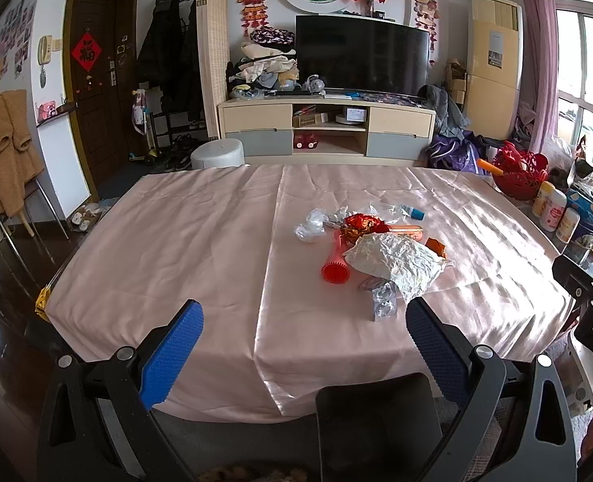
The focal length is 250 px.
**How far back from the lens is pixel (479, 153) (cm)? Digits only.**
140.4

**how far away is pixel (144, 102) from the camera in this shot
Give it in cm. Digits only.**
159.4

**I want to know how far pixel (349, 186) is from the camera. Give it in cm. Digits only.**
54.3

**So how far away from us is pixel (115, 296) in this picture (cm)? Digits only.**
29.6

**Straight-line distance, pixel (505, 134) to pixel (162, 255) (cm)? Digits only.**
225.8

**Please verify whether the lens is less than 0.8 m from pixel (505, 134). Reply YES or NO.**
NO

